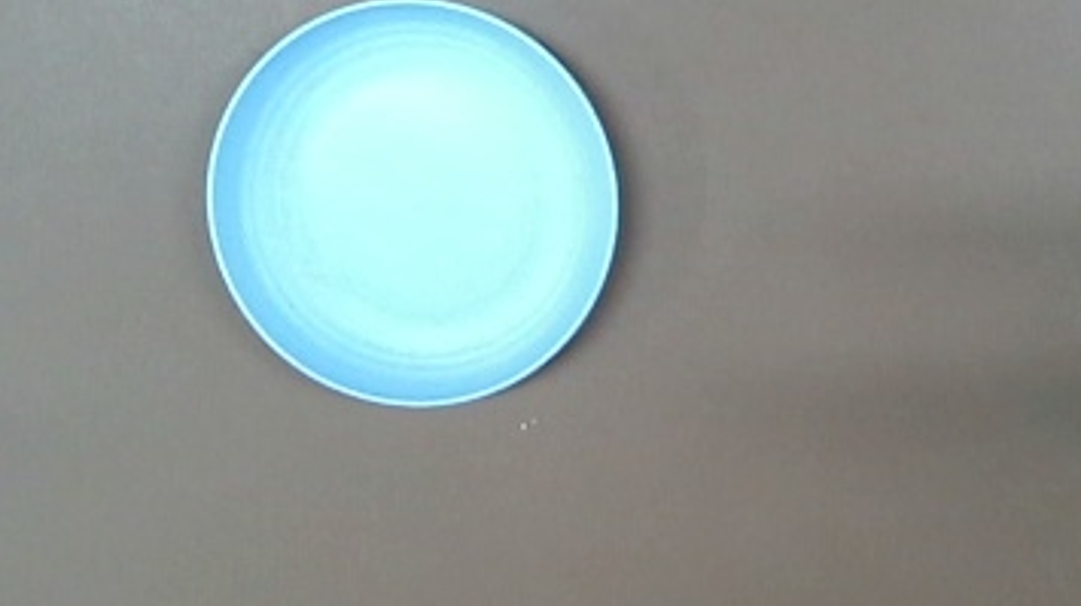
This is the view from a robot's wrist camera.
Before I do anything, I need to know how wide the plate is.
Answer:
Just about 7.8 in.
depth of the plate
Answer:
Close to 23.1 in.
